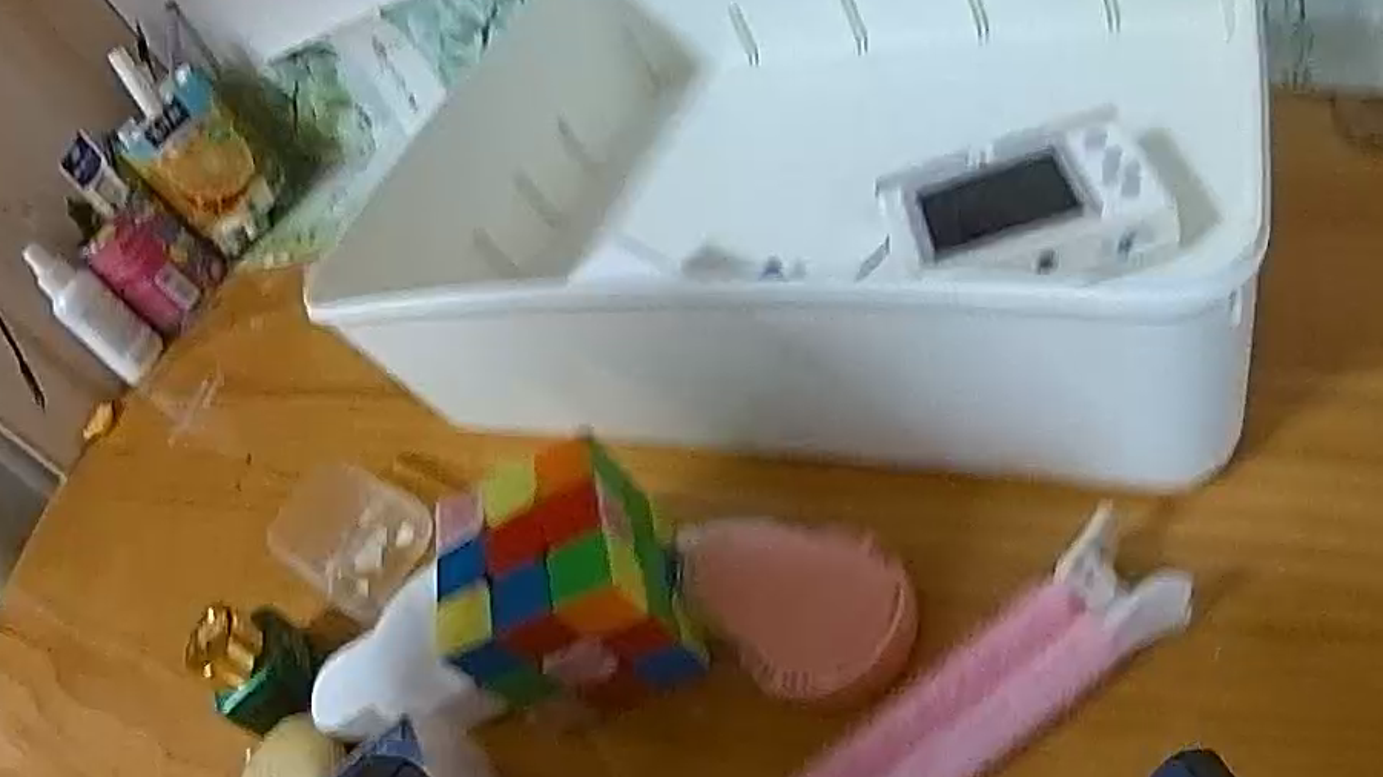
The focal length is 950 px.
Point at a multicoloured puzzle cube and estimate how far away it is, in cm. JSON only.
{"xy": [553, 562], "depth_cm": 23.2}
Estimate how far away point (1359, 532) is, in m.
0.212
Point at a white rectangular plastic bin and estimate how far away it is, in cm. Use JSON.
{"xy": [716, 83], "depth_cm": 43.6}
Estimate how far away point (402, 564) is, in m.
0.334
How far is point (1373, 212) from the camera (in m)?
0.259
